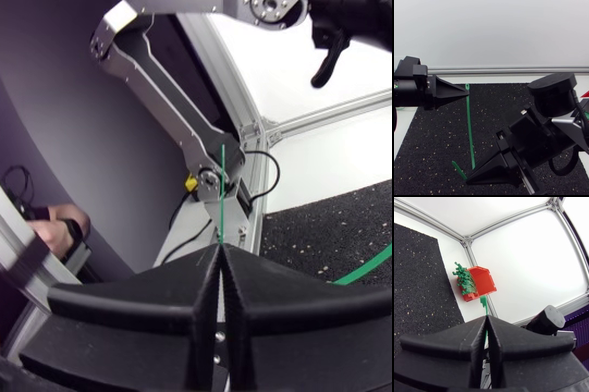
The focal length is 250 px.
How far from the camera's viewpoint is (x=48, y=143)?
1.10 meters

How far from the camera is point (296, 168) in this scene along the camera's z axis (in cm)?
52.4

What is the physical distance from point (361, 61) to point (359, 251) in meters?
0.58

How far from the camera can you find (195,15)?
1.782 ft

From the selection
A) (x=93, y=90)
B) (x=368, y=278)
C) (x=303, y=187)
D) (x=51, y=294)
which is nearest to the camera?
(x=51, y=294)

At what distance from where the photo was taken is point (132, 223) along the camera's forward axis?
1527 mm

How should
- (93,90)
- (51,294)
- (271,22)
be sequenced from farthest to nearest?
(93,90) > (271,22) > (51,294)

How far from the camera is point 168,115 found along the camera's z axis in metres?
0.33

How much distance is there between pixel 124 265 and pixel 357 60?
150.9 centimetres

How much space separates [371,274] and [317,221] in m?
0.13

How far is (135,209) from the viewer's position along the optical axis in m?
1.58

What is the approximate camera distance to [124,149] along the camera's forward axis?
156.2 cm

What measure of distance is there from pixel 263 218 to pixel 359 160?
0.24 metres

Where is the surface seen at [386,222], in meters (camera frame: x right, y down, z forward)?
(0.258, 0.041, 0.266)

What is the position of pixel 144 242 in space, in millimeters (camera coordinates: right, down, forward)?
(-341, 303, 1581)

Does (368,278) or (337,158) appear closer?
(368,278)

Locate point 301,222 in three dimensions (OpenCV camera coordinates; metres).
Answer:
(0.165, 0.044, 0.366)

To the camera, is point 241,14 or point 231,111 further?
point 231,111

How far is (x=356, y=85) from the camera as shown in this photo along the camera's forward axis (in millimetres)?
558

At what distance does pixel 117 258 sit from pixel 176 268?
144.5 centimetres

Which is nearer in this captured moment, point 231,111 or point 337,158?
point 337,158

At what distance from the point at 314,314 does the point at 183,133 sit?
32.3cm

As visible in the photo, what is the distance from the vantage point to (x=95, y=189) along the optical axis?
133.8 cm
